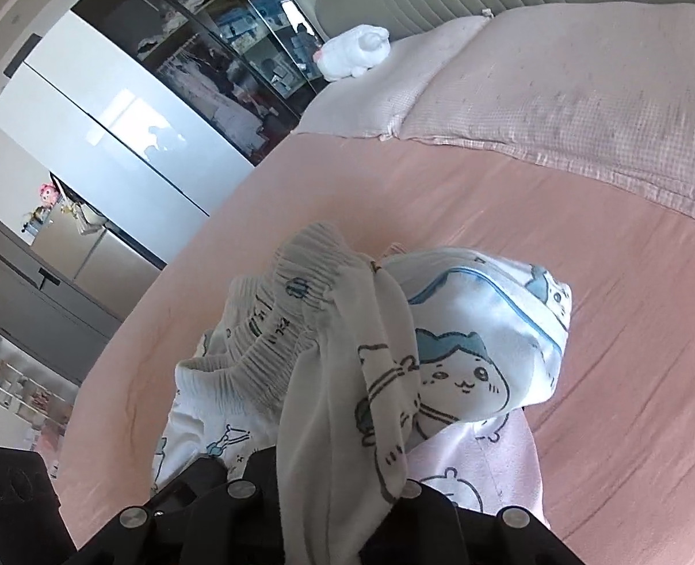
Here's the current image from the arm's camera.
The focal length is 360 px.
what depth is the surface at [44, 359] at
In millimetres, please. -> 2075 mm
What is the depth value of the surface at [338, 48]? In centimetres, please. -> 86.4 cm
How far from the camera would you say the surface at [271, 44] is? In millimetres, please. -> 1602 mm
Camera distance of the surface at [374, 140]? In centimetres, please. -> 65.3 cm
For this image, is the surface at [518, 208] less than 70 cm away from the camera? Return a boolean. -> true
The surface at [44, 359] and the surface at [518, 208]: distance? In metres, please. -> 3.219 m
